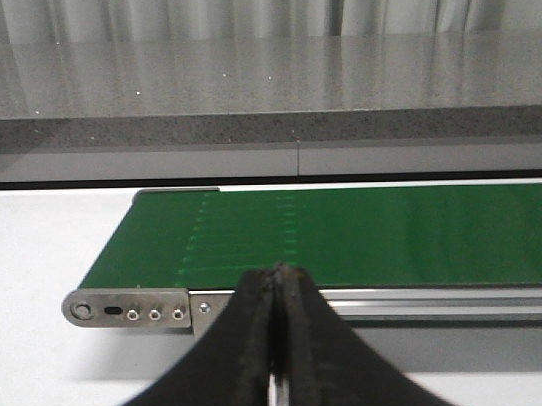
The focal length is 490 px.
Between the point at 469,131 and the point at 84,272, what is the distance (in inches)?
17.73

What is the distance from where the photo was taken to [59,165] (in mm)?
628

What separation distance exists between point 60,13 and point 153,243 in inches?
37.12

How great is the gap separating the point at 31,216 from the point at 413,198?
1.386 ft

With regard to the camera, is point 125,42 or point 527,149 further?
point 125,42

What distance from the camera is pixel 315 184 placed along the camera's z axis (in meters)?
0.615

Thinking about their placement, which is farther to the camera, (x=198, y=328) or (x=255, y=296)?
(x=198, y=328)

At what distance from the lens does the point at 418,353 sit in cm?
35.2

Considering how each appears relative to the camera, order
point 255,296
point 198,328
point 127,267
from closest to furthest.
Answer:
point 255,296 < point 198,328 < point 127,267

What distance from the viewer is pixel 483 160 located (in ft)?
1.996

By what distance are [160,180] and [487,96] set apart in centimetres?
42.0

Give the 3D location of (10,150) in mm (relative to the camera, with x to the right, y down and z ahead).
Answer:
(-325, -66, 614)

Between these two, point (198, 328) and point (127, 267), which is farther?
point (127, 267)

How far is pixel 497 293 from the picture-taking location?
30.6 centimetres

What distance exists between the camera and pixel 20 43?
1147 millimetres

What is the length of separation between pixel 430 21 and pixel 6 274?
101.1 cm

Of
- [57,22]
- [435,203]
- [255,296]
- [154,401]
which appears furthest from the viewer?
[57,22]

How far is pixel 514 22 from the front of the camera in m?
1.162

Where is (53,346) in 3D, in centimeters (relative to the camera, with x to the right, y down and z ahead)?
(-16.3, 10.7, 37.4)

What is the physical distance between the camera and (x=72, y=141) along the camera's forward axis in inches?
23.78

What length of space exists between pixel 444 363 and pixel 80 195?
0.464m

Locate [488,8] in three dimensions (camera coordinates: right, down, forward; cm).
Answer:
(50.0, -44.7, 112.5)

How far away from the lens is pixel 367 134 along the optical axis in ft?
1.921
